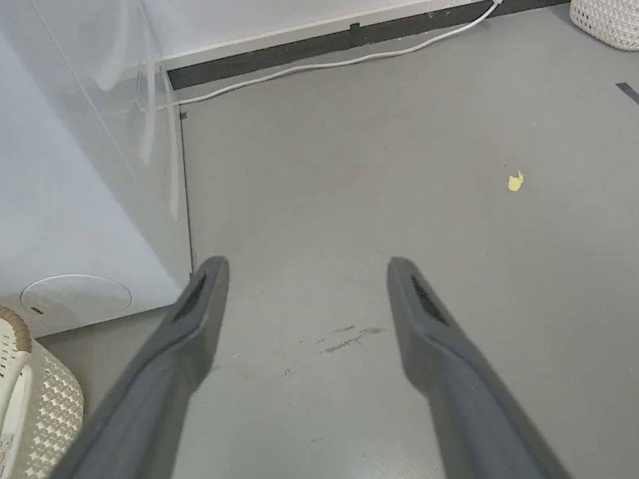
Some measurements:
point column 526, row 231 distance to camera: 22 inches
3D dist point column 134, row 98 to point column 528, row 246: 22 inches
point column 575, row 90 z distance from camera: 29 inches
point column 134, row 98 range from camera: 18 inches
